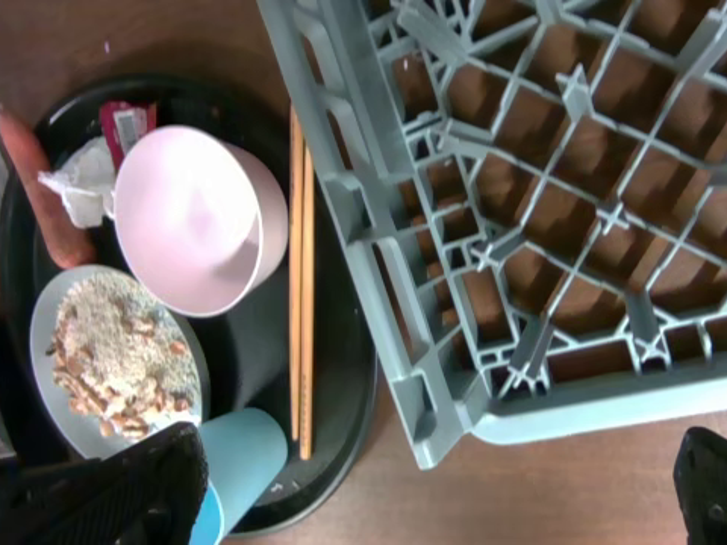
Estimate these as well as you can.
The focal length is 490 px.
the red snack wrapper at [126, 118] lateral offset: Left by 22 cm.
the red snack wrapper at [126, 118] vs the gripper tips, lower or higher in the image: Higher.
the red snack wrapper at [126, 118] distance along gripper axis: 29 cm.
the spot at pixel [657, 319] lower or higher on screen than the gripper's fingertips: Higher.
